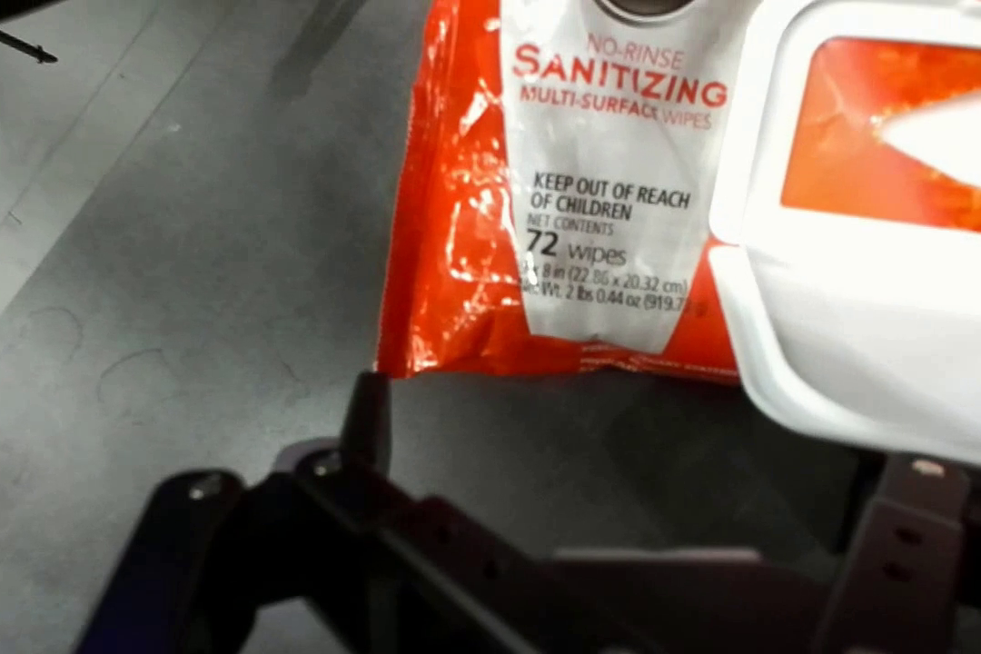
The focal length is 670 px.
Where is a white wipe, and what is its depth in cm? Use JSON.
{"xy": [964, 135], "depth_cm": 15.9}
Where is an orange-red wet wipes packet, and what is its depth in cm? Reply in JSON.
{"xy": [460, 273], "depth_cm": 18.0}
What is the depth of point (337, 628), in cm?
11.1
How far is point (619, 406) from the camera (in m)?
0.21
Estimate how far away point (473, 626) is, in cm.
7.9
